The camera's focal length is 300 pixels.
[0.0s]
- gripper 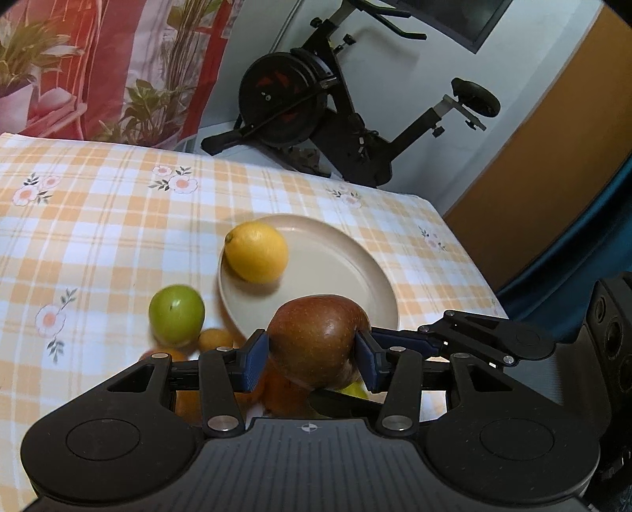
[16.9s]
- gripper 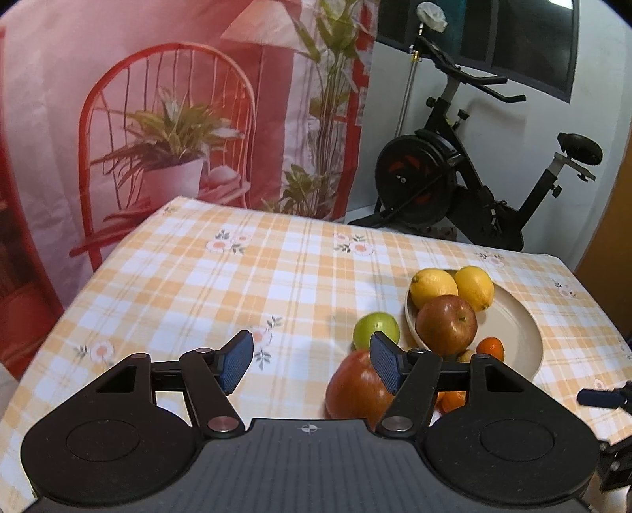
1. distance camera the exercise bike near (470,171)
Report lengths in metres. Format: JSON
{"result_m": 1.114}
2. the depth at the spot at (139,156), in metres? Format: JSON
{"result_m": 0.454}
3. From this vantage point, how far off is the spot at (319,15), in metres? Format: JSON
{"result_m": 0.567}
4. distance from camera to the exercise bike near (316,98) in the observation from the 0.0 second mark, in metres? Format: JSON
{"result_m": 1.104}
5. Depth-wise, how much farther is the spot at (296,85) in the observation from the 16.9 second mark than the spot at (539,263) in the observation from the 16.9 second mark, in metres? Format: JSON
{"result_m": 0.166}
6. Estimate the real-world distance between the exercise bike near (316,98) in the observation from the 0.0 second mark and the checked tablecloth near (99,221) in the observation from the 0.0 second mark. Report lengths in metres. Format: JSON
{"result_m": 1.109}
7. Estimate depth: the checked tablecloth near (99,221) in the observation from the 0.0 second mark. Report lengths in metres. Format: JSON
{"result_m": 0.251}
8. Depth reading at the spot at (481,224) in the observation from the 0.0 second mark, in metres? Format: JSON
{"result_m": 0.794}
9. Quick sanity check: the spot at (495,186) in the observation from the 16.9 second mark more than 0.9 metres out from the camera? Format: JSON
{"result": true}
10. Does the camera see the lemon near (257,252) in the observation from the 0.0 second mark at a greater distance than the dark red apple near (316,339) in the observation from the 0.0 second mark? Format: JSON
{"result": true}
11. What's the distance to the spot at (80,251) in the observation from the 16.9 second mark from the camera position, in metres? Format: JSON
{"result_m": 0.435}
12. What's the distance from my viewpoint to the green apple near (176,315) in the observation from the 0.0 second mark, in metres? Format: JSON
{"result_m": 0.196}
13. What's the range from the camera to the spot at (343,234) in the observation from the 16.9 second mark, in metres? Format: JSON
{"result_m": 0.483}
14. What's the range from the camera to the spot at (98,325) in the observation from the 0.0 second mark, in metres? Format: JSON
{"result_m": 0.194}
